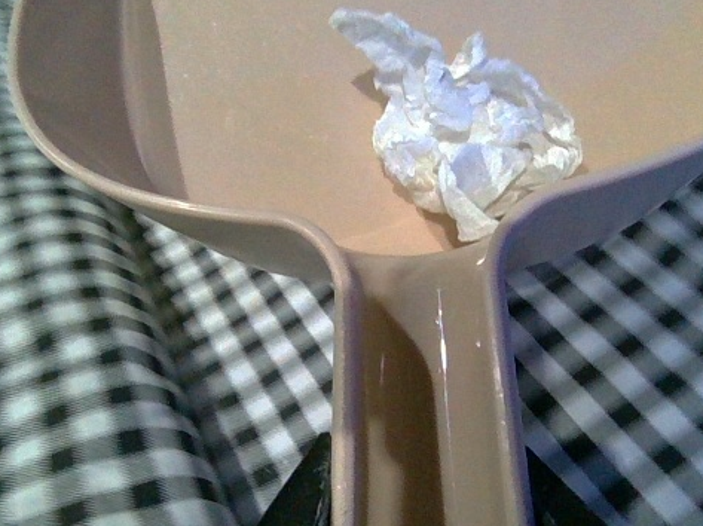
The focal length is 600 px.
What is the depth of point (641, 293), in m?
0.220
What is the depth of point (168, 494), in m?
0.176
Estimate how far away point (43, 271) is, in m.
0.230
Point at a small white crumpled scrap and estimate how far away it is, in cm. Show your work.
Pixel: (464, 121)
Edge pixels: (382, 162), (488, 56)
Span in pixels = √((488 − 382)² + (162 − 56)²) = 150 px
True span ≈ 4.3 cm
Distance = focal length × true span ÷ span in pixels = 600 × 4.3 ÷ 150 = 17.2 cm
